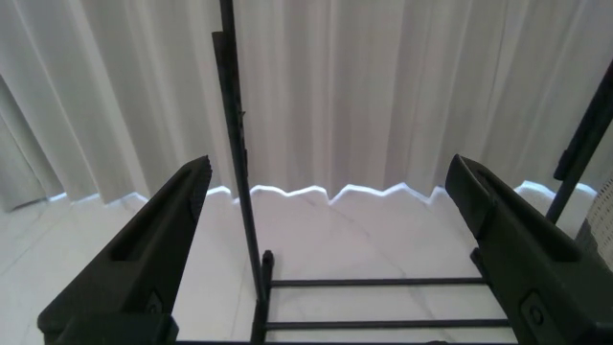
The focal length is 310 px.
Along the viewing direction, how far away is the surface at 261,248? about 1124 mm
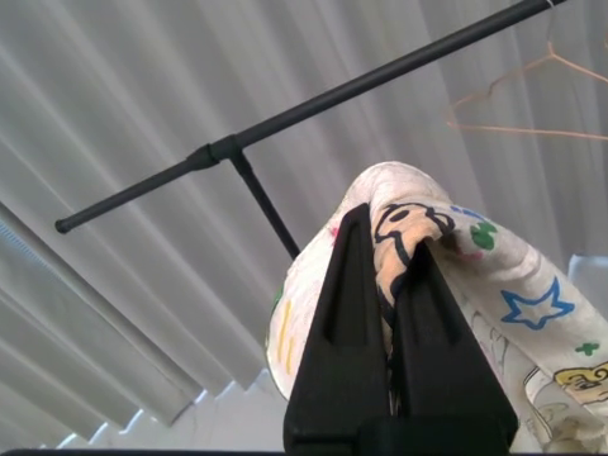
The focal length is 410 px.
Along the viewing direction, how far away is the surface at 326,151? about 1298 mm
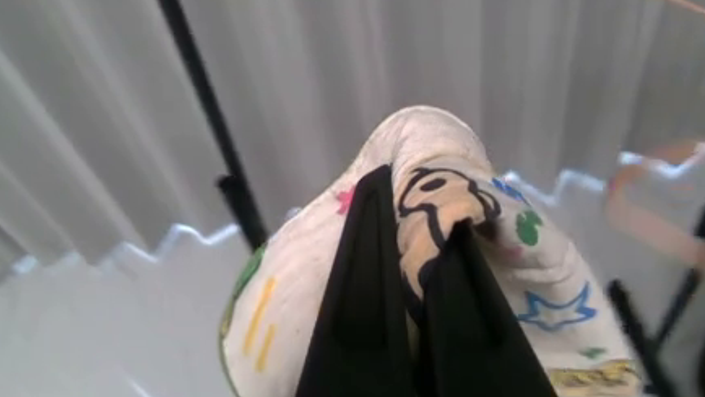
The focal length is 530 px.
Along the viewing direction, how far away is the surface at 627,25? about 1202 mm
